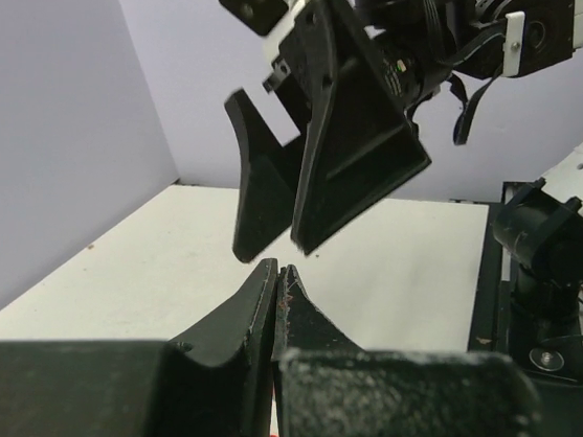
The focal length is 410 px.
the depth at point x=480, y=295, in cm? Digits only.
52.4

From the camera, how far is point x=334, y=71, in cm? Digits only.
20.5

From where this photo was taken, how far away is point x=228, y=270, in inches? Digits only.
26.1

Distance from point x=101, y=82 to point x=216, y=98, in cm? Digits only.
23.0

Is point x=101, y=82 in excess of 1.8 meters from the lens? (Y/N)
N

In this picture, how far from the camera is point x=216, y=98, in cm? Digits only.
88.6

